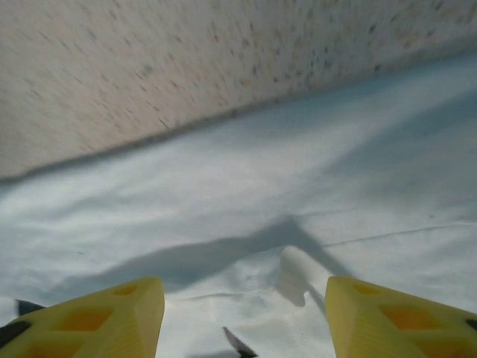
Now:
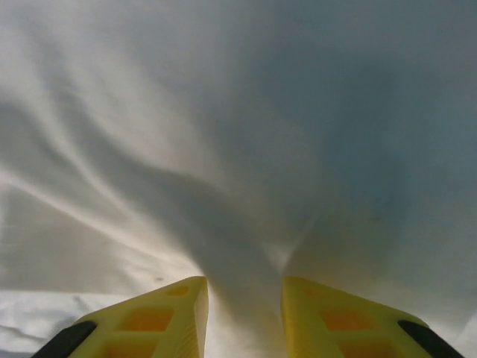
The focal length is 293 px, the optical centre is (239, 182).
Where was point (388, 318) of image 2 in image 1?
on the gripper
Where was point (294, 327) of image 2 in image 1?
on the gripper
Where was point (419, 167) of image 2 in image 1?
out of view
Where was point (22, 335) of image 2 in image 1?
out of view
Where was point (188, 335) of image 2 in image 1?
on the gripper
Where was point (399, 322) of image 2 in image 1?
on the gripper
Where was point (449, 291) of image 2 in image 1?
out of view
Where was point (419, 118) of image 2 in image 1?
out of view
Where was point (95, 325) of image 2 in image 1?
on the gripper
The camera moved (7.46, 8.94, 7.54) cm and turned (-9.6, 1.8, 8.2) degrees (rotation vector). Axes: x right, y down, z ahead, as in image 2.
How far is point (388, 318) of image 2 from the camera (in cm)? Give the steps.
Same point in image 1: it moves with the camera, so can't triangulate
Depth ≈ 6.3 cm
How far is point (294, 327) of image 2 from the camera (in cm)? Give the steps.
Same point in image 1: it moves with the camera, so can't triangulate
Depth ≈ 7.2 cm
